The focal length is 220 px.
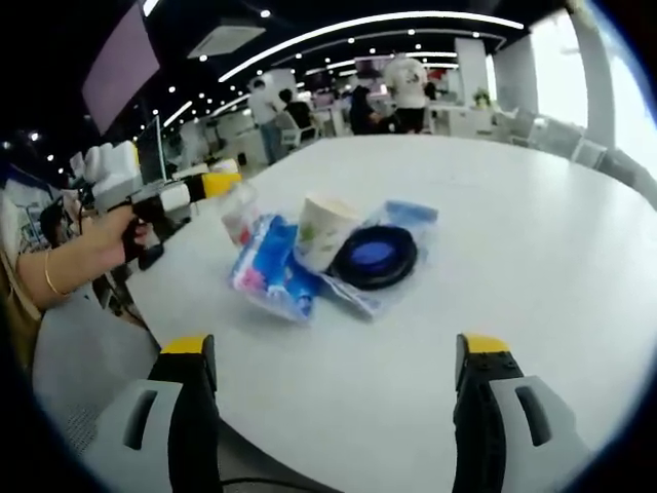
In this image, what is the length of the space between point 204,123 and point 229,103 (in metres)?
0.850

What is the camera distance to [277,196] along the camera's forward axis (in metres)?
0.568

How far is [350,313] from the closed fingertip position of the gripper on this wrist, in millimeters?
114

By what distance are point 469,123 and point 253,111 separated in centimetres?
333.6

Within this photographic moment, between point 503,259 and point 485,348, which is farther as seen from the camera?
point 503,259

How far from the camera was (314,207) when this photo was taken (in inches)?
9.33

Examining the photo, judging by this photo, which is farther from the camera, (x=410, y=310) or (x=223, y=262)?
(x=223, y=262)

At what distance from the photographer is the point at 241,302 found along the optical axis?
0.283 m

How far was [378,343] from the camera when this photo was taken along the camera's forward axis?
201 millimetres

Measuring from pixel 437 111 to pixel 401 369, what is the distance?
310.8cm

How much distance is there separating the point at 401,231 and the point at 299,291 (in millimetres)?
164

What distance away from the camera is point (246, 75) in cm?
411.5

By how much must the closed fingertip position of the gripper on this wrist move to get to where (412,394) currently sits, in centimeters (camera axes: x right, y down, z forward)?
(5.9, 7.9, 2.2)

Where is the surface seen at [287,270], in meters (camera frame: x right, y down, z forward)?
(-0.051, 0.031, 0.245)

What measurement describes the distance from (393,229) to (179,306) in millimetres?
373

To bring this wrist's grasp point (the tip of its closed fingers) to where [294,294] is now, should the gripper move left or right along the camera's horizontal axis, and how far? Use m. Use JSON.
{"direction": "left", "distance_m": 0.055}

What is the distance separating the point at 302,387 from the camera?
0.576 ft

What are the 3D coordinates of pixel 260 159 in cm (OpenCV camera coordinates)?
(-162.2, -187.6, 444.0)

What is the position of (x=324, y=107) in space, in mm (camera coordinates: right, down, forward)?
(-131, -2273, 3132)

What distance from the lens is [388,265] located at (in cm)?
26.3

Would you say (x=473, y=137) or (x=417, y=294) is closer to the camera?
(x=417, y=294)

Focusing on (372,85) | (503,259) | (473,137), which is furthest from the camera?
(372,85)

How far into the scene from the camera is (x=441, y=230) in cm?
32.2

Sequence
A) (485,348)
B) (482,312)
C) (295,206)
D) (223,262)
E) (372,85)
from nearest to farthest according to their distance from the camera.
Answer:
(485,348), (482,312), (223,262), (295,206), (372,85)

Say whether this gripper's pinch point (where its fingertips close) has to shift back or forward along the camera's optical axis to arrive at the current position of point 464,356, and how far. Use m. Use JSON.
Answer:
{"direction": "back", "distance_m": 0.051}

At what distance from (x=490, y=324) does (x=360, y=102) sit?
264.0 centimetres

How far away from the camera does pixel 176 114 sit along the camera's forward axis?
3852 millimetres
